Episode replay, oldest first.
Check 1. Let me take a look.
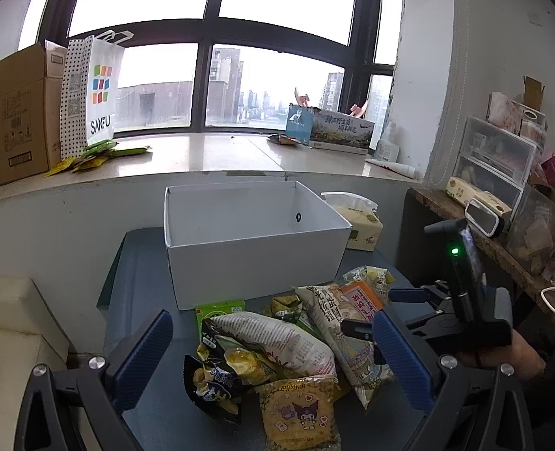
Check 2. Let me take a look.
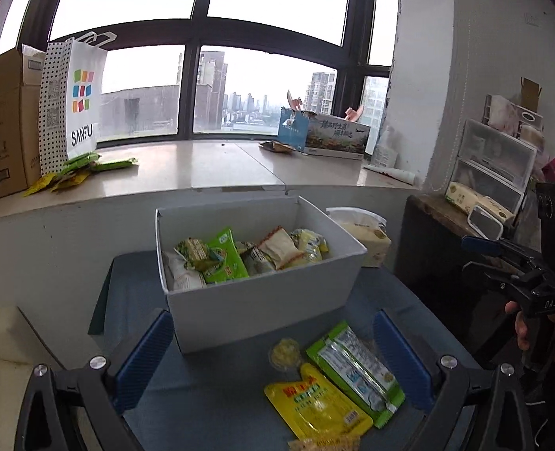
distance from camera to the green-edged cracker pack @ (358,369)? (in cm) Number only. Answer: 26.0
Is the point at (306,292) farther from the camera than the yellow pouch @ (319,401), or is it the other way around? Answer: point at (306,292)
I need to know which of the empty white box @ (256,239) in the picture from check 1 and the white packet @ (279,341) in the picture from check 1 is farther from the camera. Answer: empty white box
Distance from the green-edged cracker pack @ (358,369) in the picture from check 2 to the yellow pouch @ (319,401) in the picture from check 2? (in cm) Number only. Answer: 6.9
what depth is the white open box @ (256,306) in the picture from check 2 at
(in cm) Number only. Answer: 29.0
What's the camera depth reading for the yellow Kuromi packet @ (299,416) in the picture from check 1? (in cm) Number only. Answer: 18.6
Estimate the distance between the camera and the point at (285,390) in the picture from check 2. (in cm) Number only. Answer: 24.0
